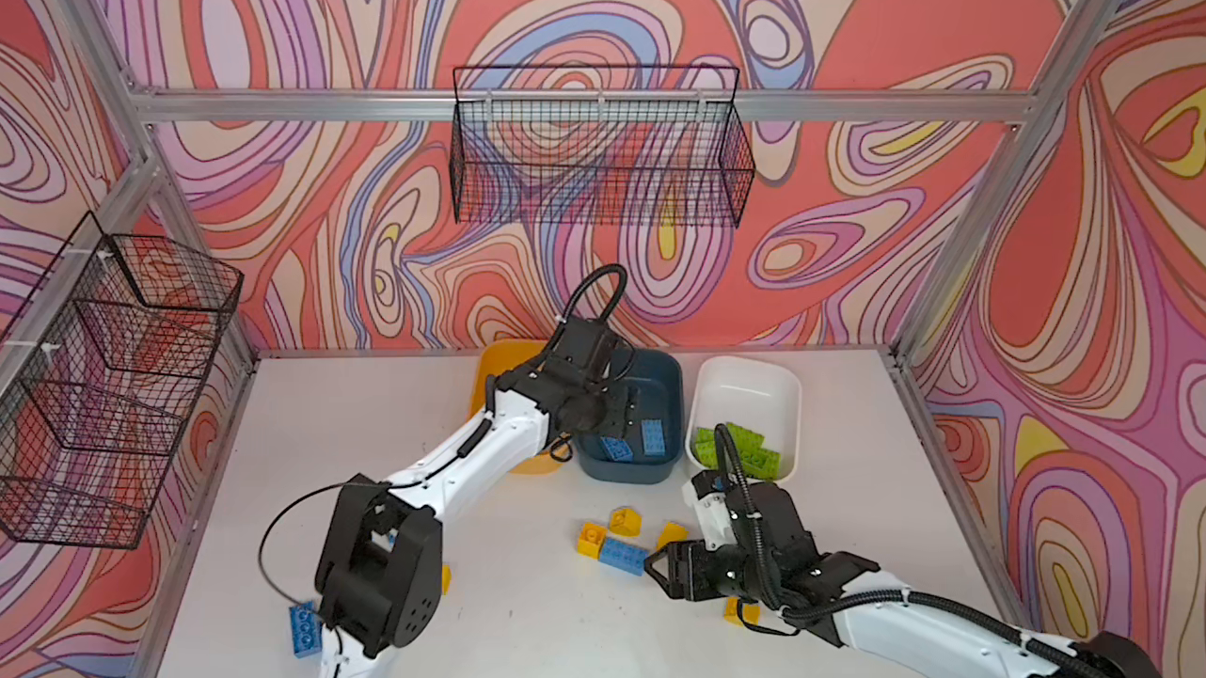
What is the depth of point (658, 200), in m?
1.07
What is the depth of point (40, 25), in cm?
78.6
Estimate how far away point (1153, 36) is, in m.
0.78
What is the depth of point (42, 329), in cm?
73.2
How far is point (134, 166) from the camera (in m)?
0.95
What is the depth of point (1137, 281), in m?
0.79
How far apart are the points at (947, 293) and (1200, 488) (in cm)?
54.3
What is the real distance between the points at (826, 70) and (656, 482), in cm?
61.7
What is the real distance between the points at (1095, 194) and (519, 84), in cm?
74.3
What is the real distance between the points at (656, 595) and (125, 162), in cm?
93.4
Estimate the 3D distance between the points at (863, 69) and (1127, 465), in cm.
59.4
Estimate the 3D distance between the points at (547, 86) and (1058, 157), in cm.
69.4
